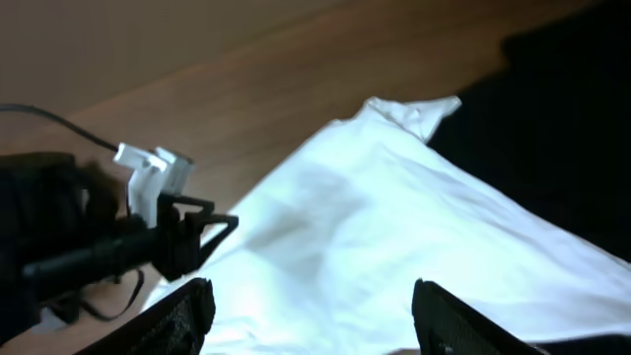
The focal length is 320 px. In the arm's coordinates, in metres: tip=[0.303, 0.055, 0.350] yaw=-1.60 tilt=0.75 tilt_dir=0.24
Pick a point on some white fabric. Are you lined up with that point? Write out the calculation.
White fabric: pixel (394, 227)
Where the gripper would land if lowered vertically: (378, 277)
Gap right in the image ~ 0.025 m
Gap up in the image ~ 0.067 m
Image right, in the arm's axes = (cos(yaw), sin(yaw)) = (cos(-1.60), sin(-1.60)) = (-0.029, -1.000)
Image up, in the arm's axes = (-sin(yaw), cos(yaw)) = (1.000, -0.029)
Move = gap right * image right + gap up * image up = 0.025 * (-0.029, -1.000) + 0.067 * (1.000, -0.029) = (0.066, -0.027) m
Goal = tip + move = (0.303, 0.055) + (0.066, -0.027) = (0.369, 0.028) m
Length of the move = sqrt(0.066**2 + (-0.027)**2) = 0.071 m
Lined up (within 0.02 m)? 0.071 >= 0.02, so no
